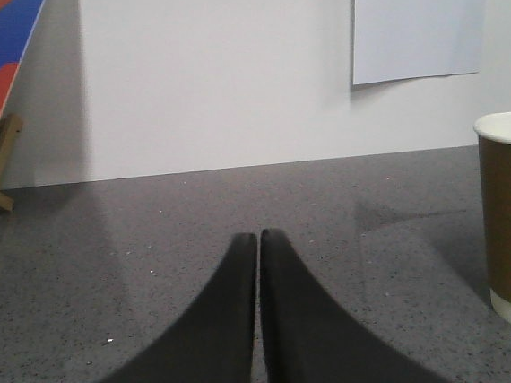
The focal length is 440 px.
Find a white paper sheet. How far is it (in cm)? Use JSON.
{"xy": [417, 15], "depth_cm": 62.8}
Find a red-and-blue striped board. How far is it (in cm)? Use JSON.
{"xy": [10, 15], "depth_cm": 48.4}
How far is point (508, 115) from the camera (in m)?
0.32
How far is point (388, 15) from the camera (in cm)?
62.7
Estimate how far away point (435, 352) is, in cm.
27.5
